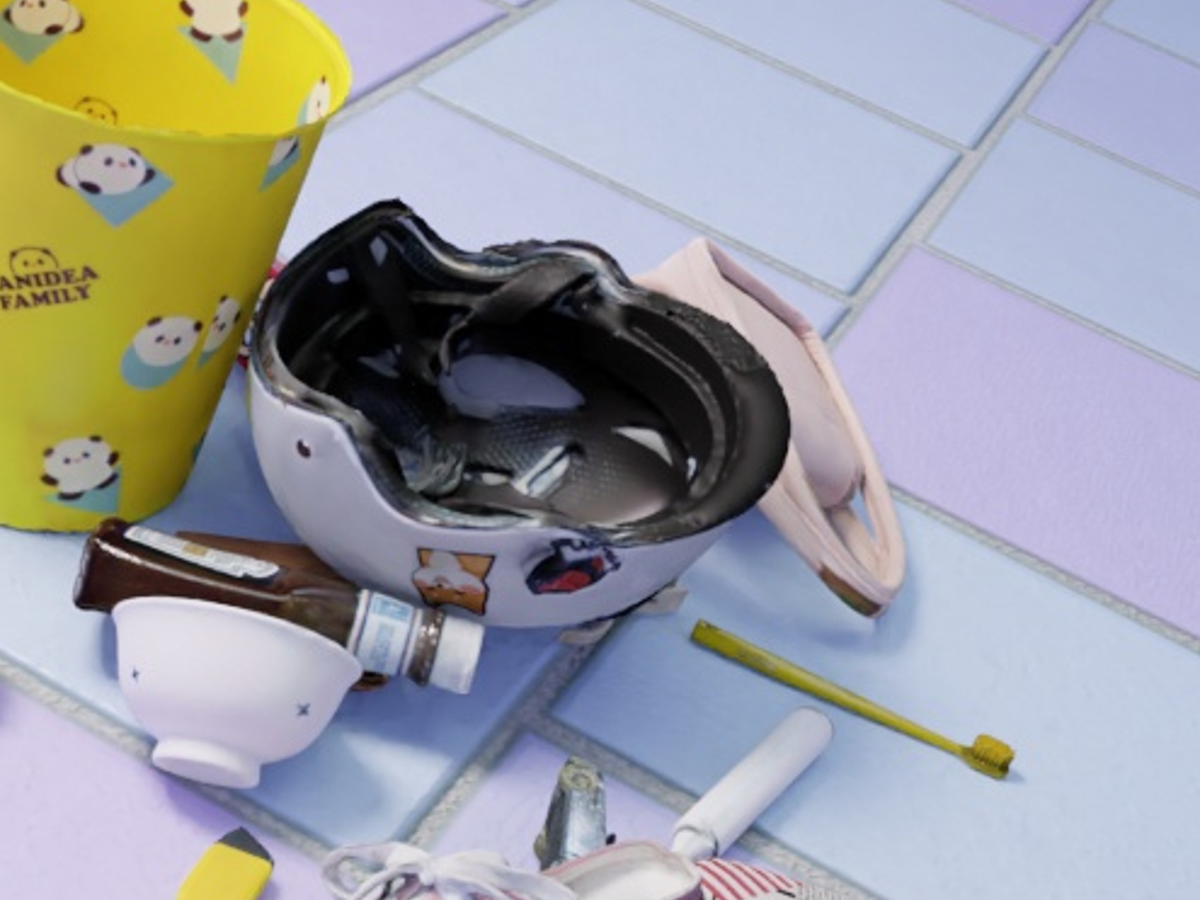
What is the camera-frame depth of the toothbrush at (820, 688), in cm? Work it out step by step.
Edges: (692, 624), (1013, 767)
Physical span across the line of sight ≈ 19.5 cm
Apparent span = sqrt((1013 - 692)^2 + (767 - 624)^2) = 351 px
Focal length ≈ 2220 px
Distance from the camera = focal length * physical span / apparent span = 2220 * 19.5 / 351 = 123.3 cm
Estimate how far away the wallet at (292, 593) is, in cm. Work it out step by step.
Edges: (179, 534), (393, 679)
Physical span across the line of sight ≈ 13.3 cm
Apparent span = sqrt((393 - 179)^2 + (679 - 534)^2) = 258 px
Distance from the camera = focal length * physical span / apparent span = 2220 * 13.3 / 258 = 114.4 cm
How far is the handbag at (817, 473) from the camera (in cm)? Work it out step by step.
Edges: (690, 242), (887, 608)
Physical span across the line of sight ≈ 25.0 cm
Apparent span = sqrt((887 - 690)^2 + (608 - 242)^2) = 416 px
Distance from the camera = focal length * physical span / apparent span = 2220 * 25.0 / 416 = 133.4 cm
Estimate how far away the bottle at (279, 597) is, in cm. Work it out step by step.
Edges: (85, 548), (479, 656)
Physical span across the line of sight ≈ 19.9 cm
Apparent span = sqrt((479 - 85)^2 + (656 - 548)^2) = 409 px
Distance from the camera = focal length * physical span / apparent span = 2220 * 19.9 / 409 = 108.0 cm
